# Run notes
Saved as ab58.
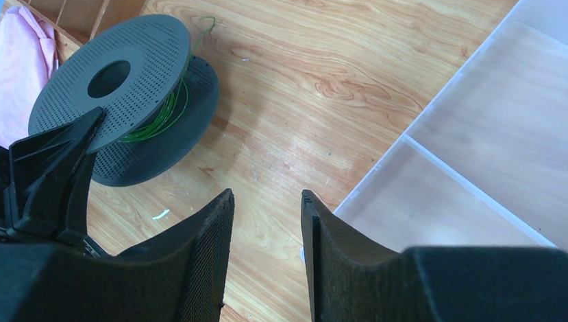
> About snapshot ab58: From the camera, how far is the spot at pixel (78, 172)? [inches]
approximately 10.0 inches
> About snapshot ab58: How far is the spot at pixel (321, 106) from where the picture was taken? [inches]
approximately 13.0 inches
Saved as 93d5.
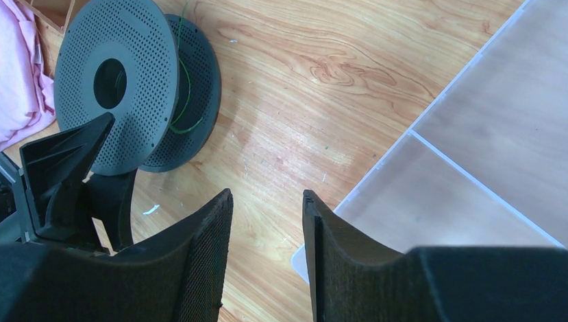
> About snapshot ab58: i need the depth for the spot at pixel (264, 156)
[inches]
approximately 14.0 inches
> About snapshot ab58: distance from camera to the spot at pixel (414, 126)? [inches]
approximately 11.5 inches
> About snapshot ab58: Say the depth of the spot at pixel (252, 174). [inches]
approximately 14.2 inches
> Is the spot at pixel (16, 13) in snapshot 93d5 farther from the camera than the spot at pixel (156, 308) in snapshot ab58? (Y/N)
Y
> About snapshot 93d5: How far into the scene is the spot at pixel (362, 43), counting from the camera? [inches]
approximately 10.7 inches
